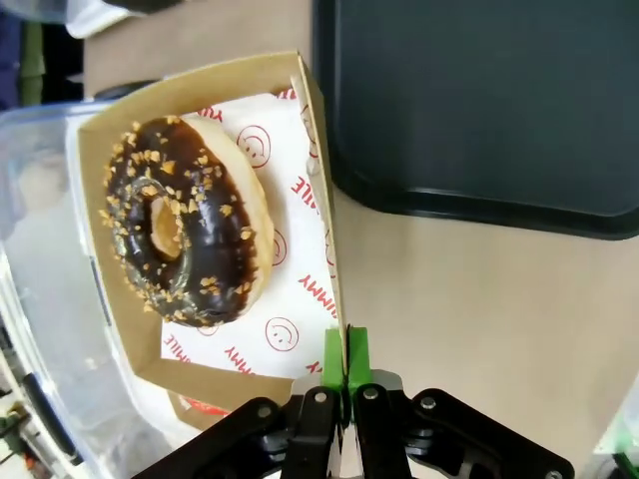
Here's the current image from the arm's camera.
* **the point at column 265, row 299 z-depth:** 16 centimeters
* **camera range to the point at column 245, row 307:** 13 centimeters
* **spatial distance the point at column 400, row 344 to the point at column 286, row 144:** 21 centimeters
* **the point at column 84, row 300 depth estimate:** 39 centimeters
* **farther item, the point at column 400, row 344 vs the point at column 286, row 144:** The point at column 400, row 344
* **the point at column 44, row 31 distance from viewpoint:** 38 centimeters
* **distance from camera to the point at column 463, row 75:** 20 centimeters
